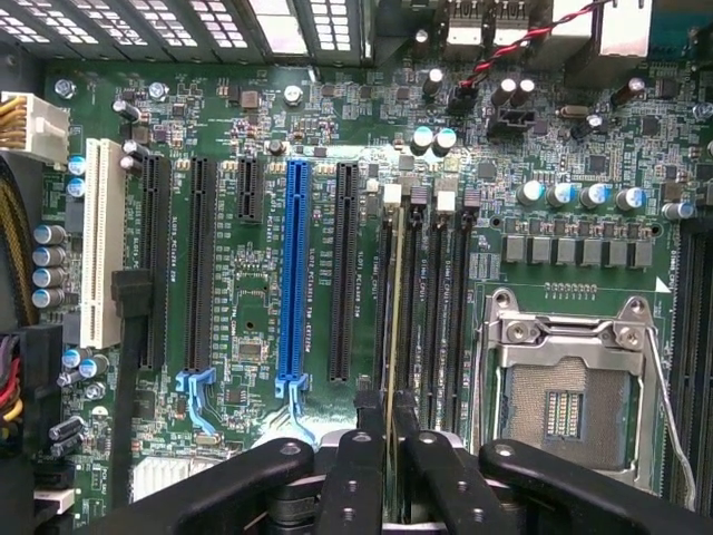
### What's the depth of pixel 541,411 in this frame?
approximately 18.4 cm

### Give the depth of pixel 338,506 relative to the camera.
approximately 7.7 cm

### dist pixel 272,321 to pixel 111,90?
approximately 12.4 cm

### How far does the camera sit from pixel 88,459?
approximately 19.6 cm

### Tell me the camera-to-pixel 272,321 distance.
approximately 19.1 cm

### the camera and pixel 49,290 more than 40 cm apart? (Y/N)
N

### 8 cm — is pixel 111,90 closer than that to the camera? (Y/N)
N

